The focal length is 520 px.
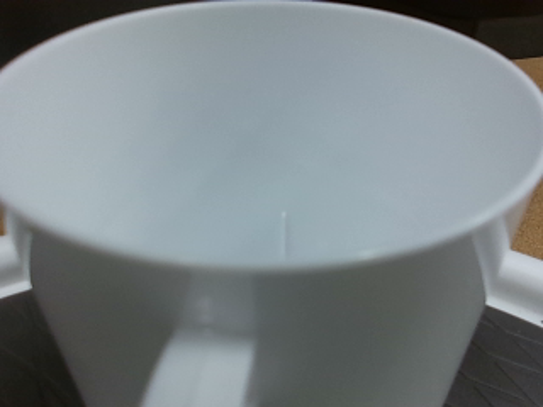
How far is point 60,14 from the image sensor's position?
0.588m

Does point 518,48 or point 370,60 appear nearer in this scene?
point 370,60

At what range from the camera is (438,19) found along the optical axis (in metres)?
0.339

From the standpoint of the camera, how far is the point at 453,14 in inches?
12.83

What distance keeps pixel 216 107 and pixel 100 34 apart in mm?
29

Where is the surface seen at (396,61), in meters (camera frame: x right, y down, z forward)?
(0.021, -0.026, 0.095)

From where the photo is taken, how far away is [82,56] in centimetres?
8.5

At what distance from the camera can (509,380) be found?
5.01 inches

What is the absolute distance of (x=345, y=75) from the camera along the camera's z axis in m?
0.102

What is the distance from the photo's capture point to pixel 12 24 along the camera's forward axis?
1.925 feet

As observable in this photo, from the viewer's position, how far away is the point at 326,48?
9.9 cm

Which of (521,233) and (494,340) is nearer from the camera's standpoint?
(494,340)

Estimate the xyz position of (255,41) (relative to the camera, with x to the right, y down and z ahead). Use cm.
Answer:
(-0.5, -3.1, 10.1)

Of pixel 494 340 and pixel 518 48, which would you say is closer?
pixel 494 340

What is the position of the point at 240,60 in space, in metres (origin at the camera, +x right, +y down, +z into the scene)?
(-0.008, -0.028, 0.103)

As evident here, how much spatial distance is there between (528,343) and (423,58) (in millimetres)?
85

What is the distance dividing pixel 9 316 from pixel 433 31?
12.6cm

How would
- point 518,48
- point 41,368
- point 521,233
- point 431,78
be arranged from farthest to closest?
1. point 518,48
2. point 521,233
3. point 41,368
4. point 431,78

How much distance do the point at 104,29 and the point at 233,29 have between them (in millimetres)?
24

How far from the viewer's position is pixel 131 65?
9.4cm

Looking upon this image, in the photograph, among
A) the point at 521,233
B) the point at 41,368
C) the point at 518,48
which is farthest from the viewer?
the point at 518,48

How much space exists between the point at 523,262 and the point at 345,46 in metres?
0.083
